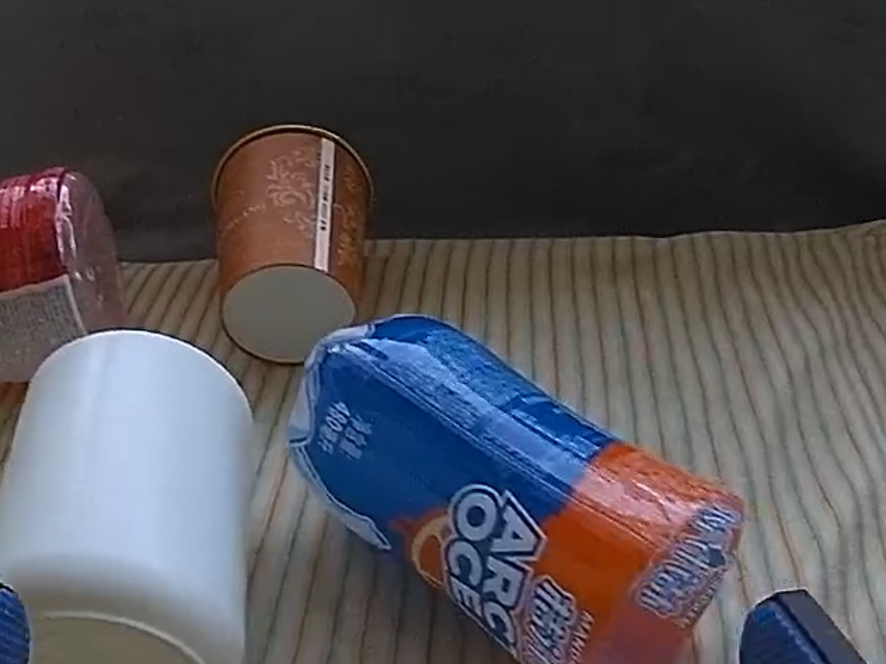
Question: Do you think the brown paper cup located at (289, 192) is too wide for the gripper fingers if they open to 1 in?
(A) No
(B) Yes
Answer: (B) Yes

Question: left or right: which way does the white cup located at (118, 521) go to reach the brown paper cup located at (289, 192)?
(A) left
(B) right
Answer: (B) right

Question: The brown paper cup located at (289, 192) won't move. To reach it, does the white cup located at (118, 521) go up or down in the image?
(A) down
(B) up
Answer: (B) up

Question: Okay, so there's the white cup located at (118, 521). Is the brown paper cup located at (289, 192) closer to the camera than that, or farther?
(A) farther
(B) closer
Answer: (A) farther

